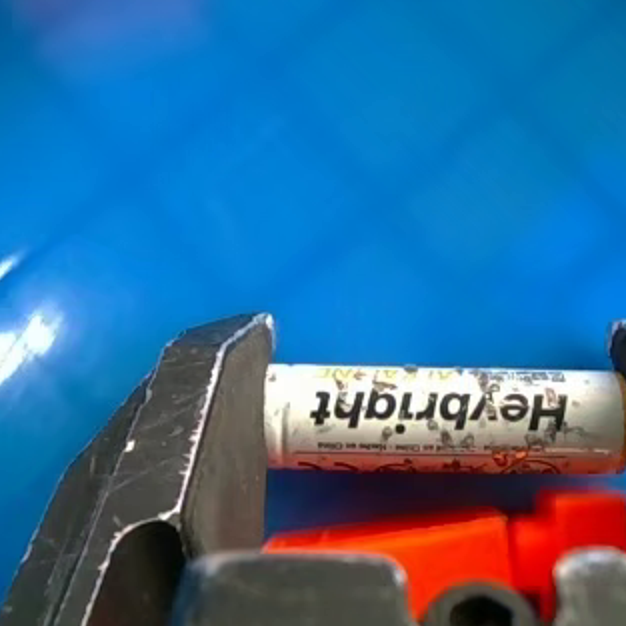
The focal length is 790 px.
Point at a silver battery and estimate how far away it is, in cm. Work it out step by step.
Location: (447, 423)
Edges: (446, 470), (447, 368)
Size in pixels = sqrt((447 - 446)^2 + (470 - 368)^2) = 102 px
True size: about 1.3 cm
Depth = focal length * true size / size in pixels = 790 * 1.3 / 102 = 10.1 cm
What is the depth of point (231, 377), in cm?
8.9
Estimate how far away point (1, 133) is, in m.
0.11
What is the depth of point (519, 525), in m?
0.10
